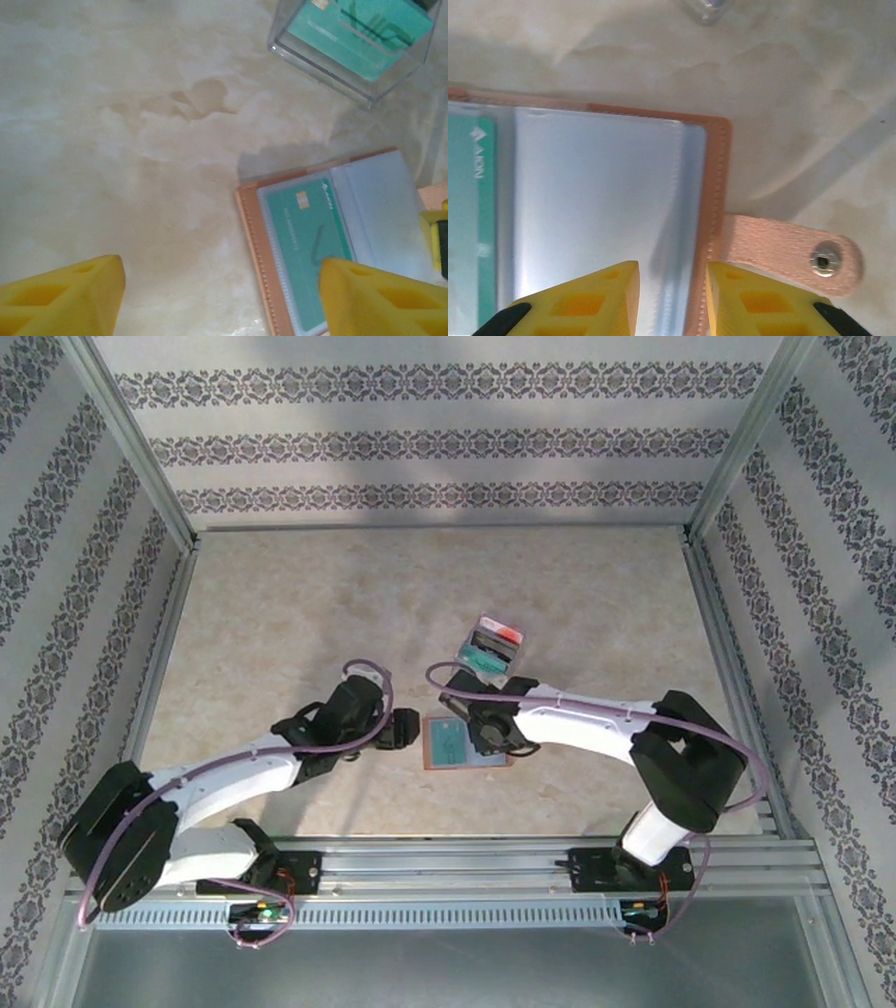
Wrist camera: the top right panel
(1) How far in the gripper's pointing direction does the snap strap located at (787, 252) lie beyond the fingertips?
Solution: 1.5 centimeters
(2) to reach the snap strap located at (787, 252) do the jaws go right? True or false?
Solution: true
